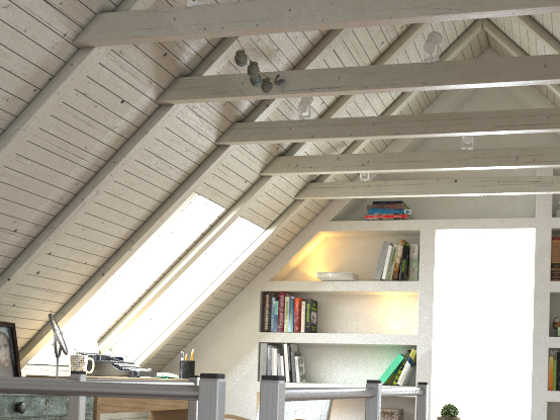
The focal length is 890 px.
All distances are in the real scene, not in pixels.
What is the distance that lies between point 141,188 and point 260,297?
6.44 ft

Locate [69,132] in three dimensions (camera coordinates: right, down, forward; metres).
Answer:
(-0.76, -0.27, 3.34)

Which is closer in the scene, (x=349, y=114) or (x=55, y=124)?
(x=55, y=124)

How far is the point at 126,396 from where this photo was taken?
139cm

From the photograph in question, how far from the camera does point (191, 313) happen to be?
5379 mm

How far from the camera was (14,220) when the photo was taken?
11.5ft

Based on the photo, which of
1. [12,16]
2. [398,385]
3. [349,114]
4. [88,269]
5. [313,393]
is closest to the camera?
[313,393]

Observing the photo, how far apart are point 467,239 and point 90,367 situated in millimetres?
2515

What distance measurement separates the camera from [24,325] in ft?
13.6

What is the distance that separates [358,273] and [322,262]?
0.25m

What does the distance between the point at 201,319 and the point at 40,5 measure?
10.4 feet

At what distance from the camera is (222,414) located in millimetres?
1349

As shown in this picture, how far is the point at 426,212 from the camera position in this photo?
5748 mm

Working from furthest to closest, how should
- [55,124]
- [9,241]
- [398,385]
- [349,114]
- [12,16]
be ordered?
[398,385] > [349,114] > [9,241] > [55,124] > [12,16]

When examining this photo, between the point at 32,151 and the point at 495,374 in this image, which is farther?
the point at 495,374

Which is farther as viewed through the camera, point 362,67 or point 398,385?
point 398,385

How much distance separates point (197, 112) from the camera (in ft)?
12.6

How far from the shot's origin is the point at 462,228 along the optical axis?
5451 mm

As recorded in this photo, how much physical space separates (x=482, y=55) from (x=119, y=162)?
2.84m

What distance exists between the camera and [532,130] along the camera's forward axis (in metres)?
3.71

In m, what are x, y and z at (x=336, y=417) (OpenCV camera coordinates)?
(0.36, 1.34, 5.67)

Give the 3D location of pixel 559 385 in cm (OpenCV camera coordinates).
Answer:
(166, 103, 512)

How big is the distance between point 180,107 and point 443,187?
1.89m
